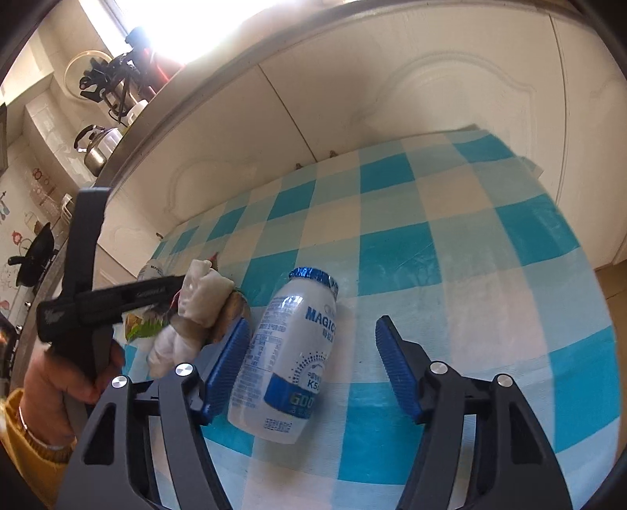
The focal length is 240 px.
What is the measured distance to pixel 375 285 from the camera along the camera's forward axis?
0.153 metres

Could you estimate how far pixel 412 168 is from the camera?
0.213m

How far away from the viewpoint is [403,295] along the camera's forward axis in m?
0.139

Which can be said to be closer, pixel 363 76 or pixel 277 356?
pixel 277 356

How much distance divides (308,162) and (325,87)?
0.369ft

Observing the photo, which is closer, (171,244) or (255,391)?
(255,391)

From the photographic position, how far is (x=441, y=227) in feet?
0.511

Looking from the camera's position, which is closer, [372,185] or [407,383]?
[407,383]

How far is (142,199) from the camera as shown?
409 mm

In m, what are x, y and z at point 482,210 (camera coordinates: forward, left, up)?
(0.145, -0.124, 0.036)

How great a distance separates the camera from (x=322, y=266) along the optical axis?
185 mm

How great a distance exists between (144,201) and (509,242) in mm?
586

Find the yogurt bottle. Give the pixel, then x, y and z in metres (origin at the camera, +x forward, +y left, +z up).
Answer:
[290,360], at (0.102, 0.011, -0.045)

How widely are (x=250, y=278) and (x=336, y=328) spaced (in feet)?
0.341

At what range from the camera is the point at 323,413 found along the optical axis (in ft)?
0.369

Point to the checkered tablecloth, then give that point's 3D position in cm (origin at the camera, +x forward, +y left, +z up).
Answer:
[450, 255], at (13.9, -8.7, 0.3)

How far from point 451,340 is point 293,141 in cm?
29.3

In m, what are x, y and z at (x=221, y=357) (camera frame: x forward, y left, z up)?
(0.082, 0.036, -0.037)

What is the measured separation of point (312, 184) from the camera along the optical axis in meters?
0.277
